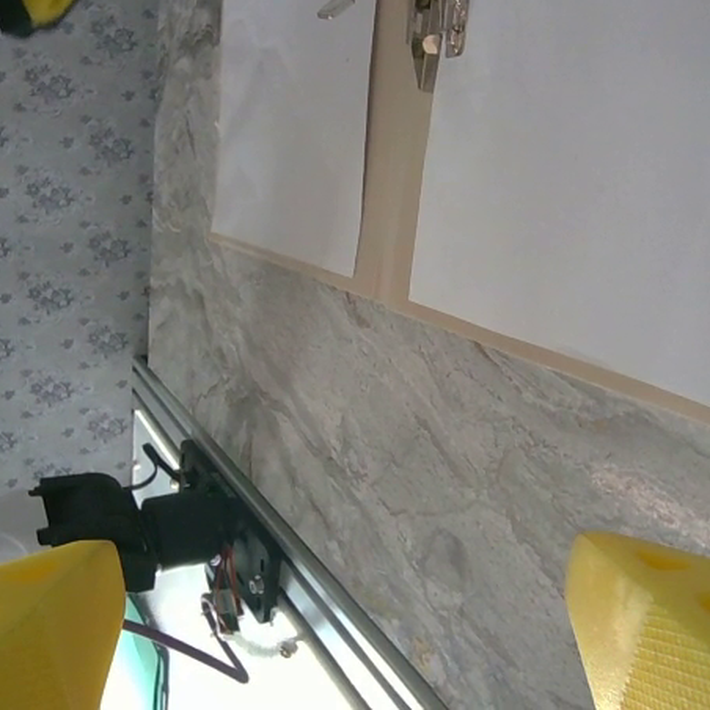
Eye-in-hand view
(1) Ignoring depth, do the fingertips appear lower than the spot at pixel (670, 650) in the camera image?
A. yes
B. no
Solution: B. no
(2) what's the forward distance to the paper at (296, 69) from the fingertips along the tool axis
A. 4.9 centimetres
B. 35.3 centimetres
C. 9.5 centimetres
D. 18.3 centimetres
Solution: B. 35.3 centimetres
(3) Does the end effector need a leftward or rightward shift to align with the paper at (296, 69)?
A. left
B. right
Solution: A. left
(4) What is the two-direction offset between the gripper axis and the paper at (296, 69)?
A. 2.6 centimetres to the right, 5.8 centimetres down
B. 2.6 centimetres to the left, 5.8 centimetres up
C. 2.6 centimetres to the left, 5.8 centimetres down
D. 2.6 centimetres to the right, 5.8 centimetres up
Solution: B. 2.6 centimetres to the left, 5.8 centimetres up
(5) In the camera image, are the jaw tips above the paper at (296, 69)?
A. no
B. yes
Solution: A. no
